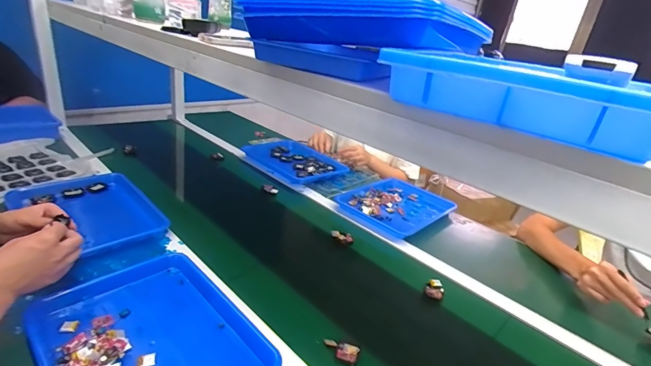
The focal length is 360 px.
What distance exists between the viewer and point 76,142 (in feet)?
3.969

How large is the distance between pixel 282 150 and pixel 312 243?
354 mm

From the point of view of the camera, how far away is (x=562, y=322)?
806 mm

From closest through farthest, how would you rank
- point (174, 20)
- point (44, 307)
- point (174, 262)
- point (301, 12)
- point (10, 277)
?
1. point (301, 12)
2. point (10, 277)
3. point (44, 307)
4. point (174, 262)
5. point (174, 20)

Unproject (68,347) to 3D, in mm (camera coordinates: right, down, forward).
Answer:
(-356, 228, 500)

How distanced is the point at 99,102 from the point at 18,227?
5.087 ft

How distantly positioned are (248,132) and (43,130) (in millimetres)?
837

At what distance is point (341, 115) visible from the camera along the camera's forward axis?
0.401 m

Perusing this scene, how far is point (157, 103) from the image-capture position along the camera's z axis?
1.986 m

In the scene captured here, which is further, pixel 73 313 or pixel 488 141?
pixel 73 313

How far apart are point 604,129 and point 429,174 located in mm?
2532

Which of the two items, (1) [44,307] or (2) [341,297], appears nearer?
(1) [44,307]

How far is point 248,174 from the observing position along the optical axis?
121.0 cm

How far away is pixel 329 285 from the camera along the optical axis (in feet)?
3.936

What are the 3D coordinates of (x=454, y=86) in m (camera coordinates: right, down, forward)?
(0.104, -0.078, 0.293)

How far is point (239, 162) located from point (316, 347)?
762mm

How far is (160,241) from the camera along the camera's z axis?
766 millimetres

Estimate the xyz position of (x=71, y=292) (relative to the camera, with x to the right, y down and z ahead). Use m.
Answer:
(-0.405, 0.174, 0.575)

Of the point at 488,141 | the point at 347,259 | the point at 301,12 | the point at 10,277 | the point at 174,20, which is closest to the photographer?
the point at 488,141

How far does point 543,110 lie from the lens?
0.852 feet

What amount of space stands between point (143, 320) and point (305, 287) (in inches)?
26.72

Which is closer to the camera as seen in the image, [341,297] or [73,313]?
[73,313]

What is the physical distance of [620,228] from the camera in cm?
24.9
